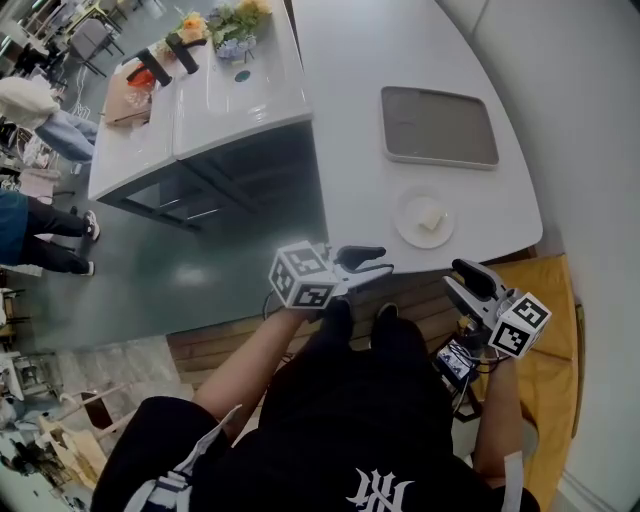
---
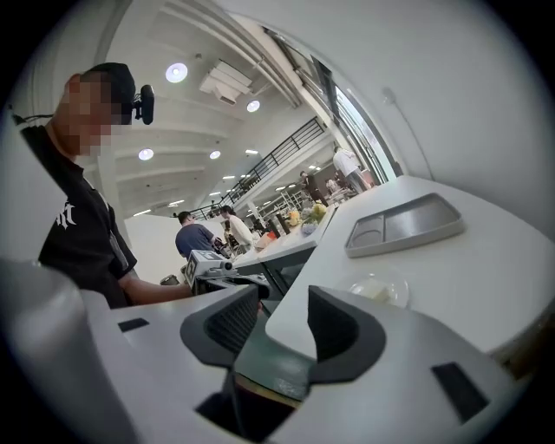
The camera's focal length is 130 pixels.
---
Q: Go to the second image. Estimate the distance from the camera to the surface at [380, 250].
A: 27.6 cm
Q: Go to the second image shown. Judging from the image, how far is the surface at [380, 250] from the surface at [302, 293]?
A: 23.4 cm
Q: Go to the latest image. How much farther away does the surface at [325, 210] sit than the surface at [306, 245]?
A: 45.4 cm
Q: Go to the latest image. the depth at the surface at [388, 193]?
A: 61.7 cm
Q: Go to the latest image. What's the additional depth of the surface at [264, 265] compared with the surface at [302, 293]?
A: 46.2 cm
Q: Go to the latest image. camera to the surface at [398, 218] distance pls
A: 32.8 cm
